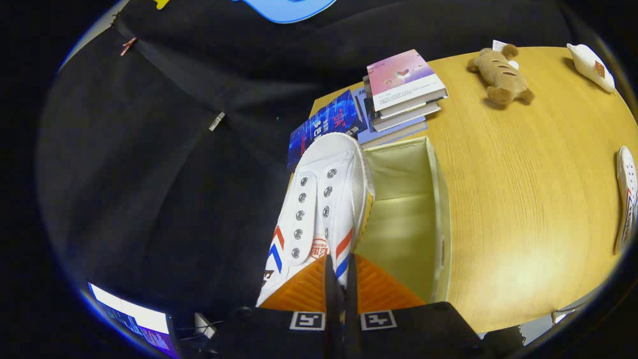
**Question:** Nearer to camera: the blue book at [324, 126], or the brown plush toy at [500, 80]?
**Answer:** The brown plush toy.

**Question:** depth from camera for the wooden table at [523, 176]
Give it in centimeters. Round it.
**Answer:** Roughly 23 cm.

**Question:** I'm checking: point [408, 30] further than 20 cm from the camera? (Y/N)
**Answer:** Y.

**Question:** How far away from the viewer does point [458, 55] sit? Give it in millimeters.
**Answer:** Roughly 467 mm.

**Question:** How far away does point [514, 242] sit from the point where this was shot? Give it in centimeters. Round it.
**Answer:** Roughly 20 cm.

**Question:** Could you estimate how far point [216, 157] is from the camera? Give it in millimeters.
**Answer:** Roughly 886 mm.

